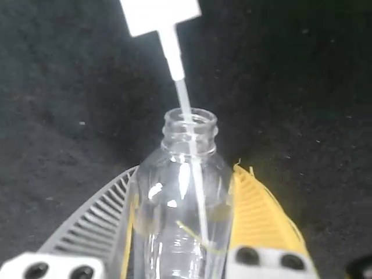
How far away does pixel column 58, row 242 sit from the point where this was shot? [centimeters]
8 centimeters

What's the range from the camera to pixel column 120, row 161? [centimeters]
12 centimeters

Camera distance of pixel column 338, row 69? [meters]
0.11 meters

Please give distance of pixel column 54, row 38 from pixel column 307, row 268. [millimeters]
114 millimeters

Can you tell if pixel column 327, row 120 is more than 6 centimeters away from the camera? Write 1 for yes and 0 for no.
1

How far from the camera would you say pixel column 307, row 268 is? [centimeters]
7 centimeters

